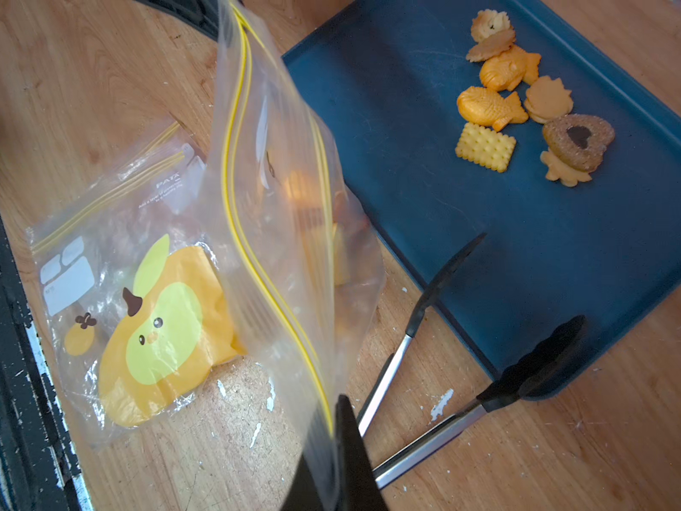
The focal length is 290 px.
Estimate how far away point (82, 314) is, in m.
0.26
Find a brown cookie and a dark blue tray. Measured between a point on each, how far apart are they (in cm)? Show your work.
Brown cookie: pixel (579, 135), depth ≈ 24.3 cm
Dark blue tray: pixel (590, 249), depth ≈ 24.7 cm
Offset across the image ≈ 9.1 cm
Depth offset = 24.7 - 24.3 = 0.4 cm
Total distance = √(offset across the image² + depth offset²) = √(9.1² + 0.4²) = 9.1 cm
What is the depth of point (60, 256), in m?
0.28
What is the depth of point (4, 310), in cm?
29.0
